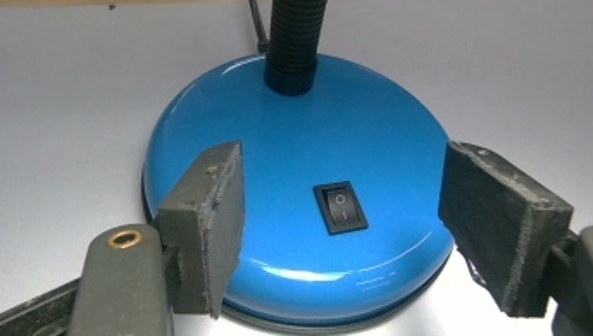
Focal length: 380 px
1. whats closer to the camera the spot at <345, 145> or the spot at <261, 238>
The spot at <261, 238>
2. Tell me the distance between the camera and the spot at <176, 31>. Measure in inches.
9.4 inches
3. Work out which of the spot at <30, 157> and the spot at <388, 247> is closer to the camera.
The spot at <388, 247>
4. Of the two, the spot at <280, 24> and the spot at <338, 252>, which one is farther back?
The spot at <280, 24>
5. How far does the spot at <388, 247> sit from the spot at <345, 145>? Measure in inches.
1.9 inches
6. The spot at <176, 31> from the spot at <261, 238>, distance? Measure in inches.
6.6 inches
